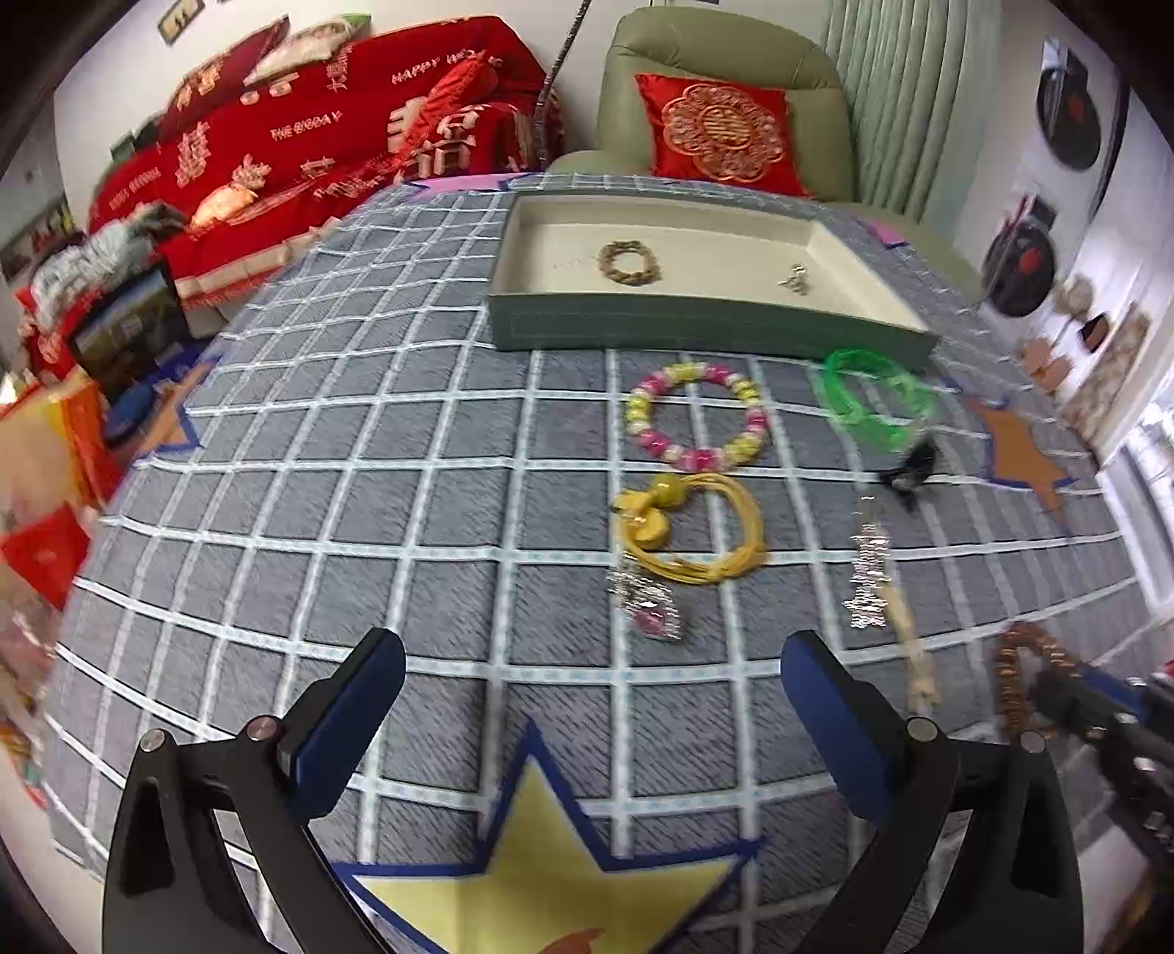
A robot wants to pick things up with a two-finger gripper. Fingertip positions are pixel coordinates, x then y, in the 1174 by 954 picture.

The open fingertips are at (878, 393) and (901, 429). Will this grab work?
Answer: No

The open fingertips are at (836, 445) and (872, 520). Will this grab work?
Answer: No

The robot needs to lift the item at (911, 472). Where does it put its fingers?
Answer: [[889, 451], [916, 508]]

